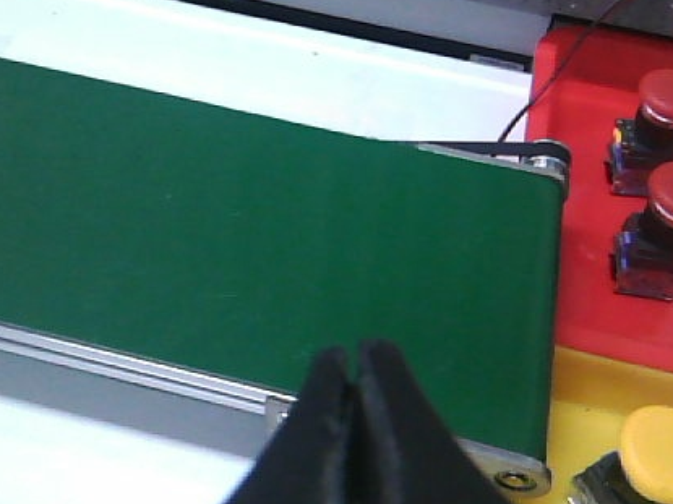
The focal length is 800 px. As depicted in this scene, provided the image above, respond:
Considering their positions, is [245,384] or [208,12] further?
[208,12]

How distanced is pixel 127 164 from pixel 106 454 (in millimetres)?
134

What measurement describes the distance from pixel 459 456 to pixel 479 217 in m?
0.298

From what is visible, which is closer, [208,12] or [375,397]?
[375,397]

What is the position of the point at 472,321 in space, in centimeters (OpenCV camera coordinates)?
(5.8, 3.0, 34.4)

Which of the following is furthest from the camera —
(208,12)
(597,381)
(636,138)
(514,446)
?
(208,12)

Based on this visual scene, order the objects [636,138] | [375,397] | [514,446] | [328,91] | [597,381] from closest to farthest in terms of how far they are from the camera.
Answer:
[375,397] → [514,446] → [597,381] → [636,138] → [328,91]

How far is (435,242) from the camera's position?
14.45 inches

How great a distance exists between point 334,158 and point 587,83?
0.236m

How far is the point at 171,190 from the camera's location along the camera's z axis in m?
0.376

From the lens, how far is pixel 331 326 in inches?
13.33

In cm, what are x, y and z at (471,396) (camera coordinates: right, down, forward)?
(5.4, 5.7, 32.4)

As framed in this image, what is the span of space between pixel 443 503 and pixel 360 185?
12.28 inches

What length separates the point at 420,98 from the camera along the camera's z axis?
0.528 m

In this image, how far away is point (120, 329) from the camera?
0.331m

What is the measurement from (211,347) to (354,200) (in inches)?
3.91

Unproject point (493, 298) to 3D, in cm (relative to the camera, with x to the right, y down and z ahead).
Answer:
(6.9, 2.0, 35.1)

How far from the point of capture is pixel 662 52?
50.6cm

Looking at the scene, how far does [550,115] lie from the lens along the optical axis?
18.95 inches

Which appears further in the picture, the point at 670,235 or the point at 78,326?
the point at 670,235

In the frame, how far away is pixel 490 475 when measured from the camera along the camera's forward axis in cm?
31.7

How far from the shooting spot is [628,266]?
1.376 ft

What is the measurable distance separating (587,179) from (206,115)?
236 mm
